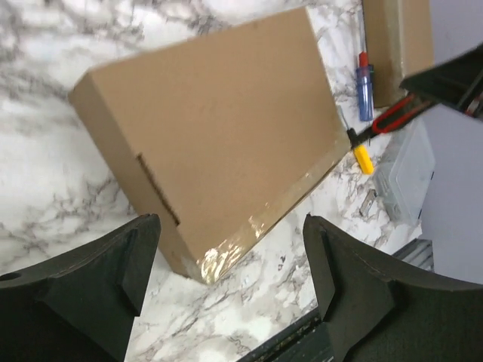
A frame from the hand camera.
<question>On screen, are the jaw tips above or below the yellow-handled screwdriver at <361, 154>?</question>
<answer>below</answer>
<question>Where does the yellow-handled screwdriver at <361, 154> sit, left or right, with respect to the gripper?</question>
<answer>right</answer>
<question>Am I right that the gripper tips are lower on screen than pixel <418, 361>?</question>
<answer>no</answer>
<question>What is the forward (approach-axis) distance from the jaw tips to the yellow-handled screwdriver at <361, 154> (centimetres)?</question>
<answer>approximately 28.7cm</answer>
